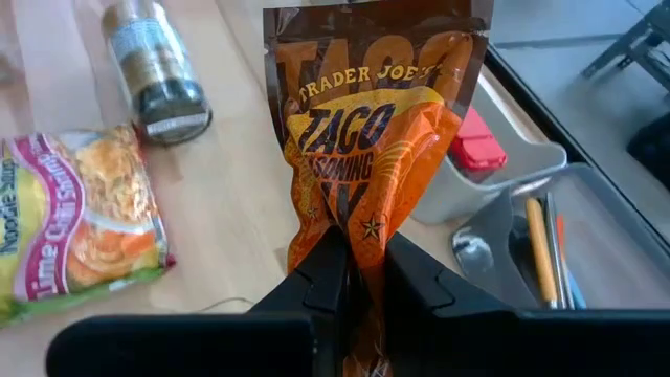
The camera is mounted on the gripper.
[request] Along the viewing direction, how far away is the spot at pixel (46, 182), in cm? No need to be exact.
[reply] About 20 cm.
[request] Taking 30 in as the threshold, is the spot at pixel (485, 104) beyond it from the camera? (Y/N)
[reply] N.
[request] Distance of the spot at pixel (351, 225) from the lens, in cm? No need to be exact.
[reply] About 9 cm.
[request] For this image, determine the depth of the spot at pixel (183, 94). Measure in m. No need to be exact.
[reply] About 0.25 m.
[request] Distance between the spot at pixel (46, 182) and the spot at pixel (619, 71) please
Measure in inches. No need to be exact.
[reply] About 148 in.
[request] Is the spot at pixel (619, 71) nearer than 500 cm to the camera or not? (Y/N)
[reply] Y.
